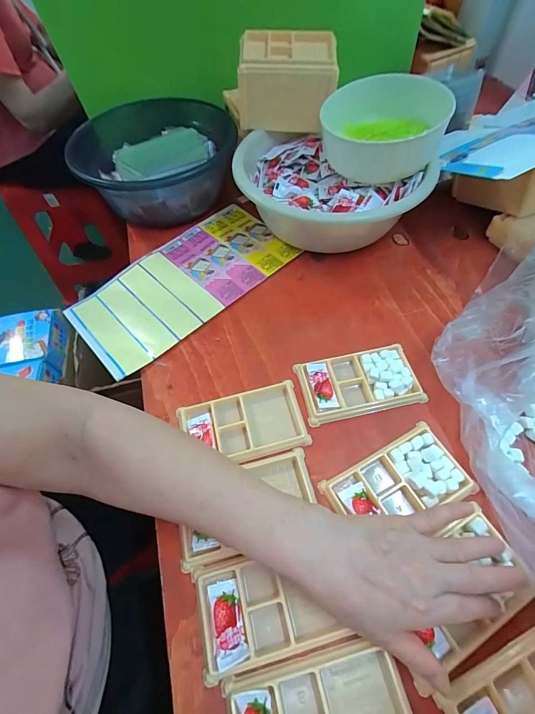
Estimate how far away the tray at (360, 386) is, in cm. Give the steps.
Edge pixels: (303, 397), (414, 372)
Physical span ≈ 13.2 cm
Apparent span = sqrt((414 - 303)^2 + (397 - 372)^2) = 114 px
Focal length ≈ 330 px
Distance from the camera = focal length * physical span / apparent span = 330 * 13.2 / 114 = 38.2 cm
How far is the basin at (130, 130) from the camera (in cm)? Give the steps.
Edge pixels: (64, 150), (235, 149)
Physical span ≈ 29.1 cm
Apparent span = sqrt((235 - 64)^2 + (150 - 149)^2) = 171 px
Distance from the camera = focal length * physical span / apparent span = 330 * 29.1 / 171 = 56.2 cm
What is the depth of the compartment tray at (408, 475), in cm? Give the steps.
Edge pixels: (335, 511), (444, 446)
Physical span ≈ 12.6 cm
Apparent span = sqrt((444 - 335)^2 + (511 - 446)^2) = 127 px
Distance from the camera = focal length * physical span / apparent span = 330 * 12.6 / 127 = 32.7 cm
